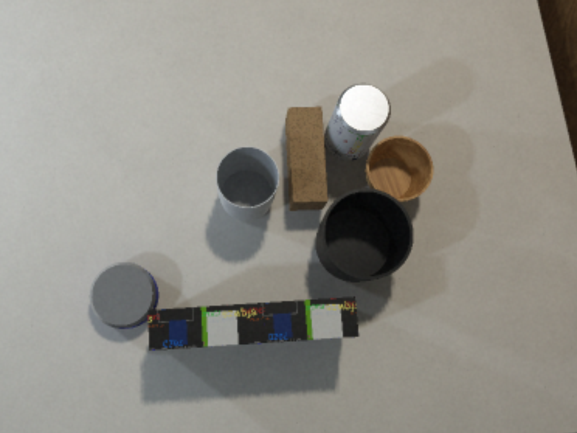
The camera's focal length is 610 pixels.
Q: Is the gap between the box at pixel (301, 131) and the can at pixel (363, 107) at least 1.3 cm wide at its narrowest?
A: No.
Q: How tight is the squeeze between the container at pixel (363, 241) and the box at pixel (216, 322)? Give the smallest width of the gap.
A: 2.4 cm.
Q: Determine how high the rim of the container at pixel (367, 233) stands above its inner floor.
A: 9.0 cm.
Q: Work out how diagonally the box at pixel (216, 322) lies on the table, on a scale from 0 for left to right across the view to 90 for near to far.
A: 4°.
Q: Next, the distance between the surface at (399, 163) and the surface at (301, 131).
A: 15.0 cm.
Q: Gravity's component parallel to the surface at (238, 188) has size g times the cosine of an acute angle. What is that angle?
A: 90°.
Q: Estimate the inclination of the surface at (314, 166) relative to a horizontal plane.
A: 0°.
